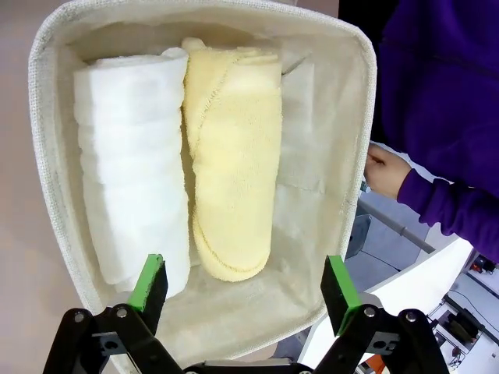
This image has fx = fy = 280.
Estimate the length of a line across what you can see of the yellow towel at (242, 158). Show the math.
Real size ≈ 7.0 cm
Opposite edges: (192, 160), (278, 158)
Apparent size = √((278 − 192)² + (160 − 158)²) = 86 px
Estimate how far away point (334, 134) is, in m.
0.235
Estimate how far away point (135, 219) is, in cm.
19.5
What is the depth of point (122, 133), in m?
0.164
